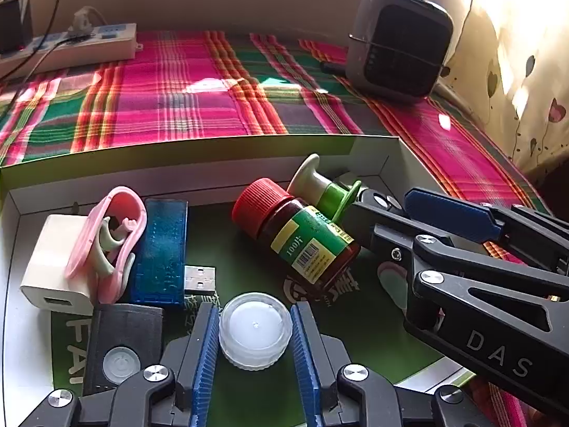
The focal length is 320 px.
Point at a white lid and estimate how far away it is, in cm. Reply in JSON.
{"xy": [256, 336], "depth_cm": 11.2}
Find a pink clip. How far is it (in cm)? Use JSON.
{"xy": [113, 235], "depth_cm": 12.6}
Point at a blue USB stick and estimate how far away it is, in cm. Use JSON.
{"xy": [162, 253], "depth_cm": 13.1}
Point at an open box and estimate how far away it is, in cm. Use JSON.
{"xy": [170, 154], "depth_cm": 15.4}
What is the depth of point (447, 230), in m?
0.15
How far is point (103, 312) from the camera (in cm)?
10.3
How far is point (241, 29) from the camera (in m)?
0.43
